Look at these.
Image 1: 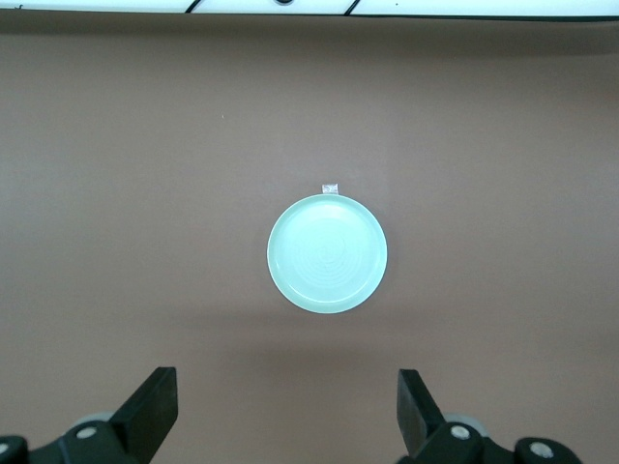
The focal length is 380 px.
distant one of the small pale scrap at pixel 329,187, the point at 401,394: the small pale scrap at pixel 329,187
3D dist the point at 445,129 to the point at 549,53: 0.204 meters
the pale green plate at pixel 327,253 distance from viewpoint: 0.592 meters
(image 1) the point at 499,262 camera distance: 0.592 meters
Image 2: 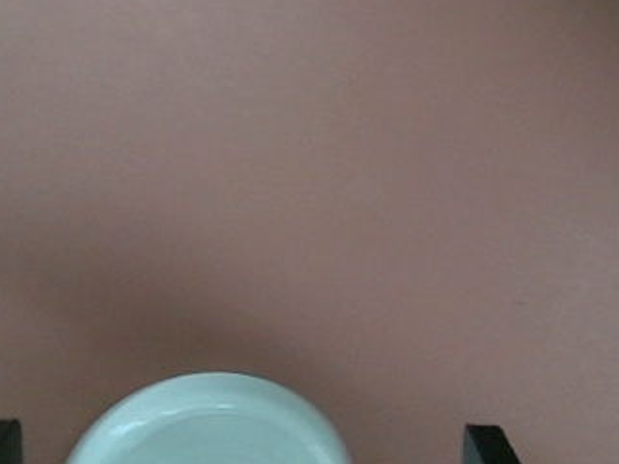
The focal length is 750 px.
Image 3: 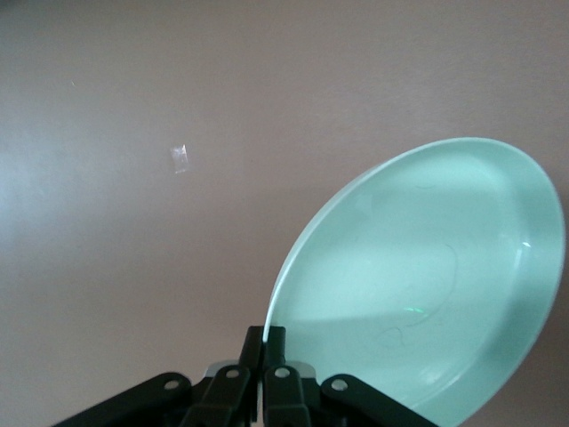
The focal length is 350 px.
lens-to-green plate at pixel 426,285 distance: 0.183 meters
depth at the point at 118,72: 0.429 meters
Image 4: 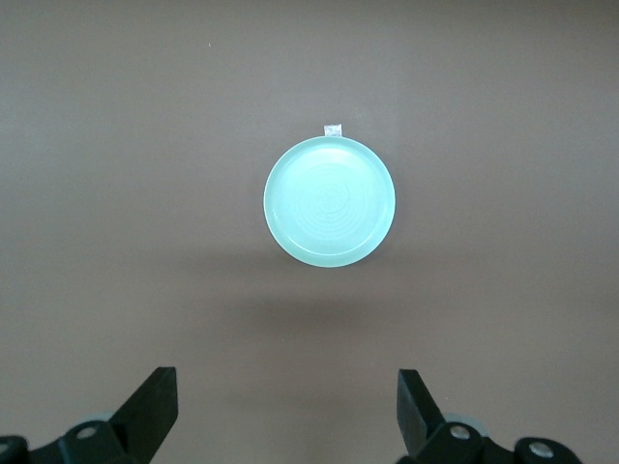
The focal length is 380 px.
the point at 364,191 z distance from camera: 0.537 meters
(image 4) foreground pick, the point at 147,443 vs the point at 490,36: the point at 147,443
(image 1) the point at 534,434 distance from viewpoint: 0.594 meters
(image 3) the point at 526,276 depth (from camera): 0.194 meters
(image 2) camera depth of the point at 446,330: 0.493 meters
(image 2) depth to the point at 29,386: 0.446 meters
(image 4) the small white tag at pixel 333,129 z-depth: 0.529 meters
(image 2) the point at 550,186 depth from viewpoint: 0.489 meters
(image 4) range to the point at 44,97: 0.526 meters
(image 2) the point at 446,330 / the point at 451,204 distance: 0.081 meters
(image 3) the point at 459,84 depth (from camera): 0.277 meters
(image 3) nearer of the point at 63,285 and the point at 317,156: the point at 317,156
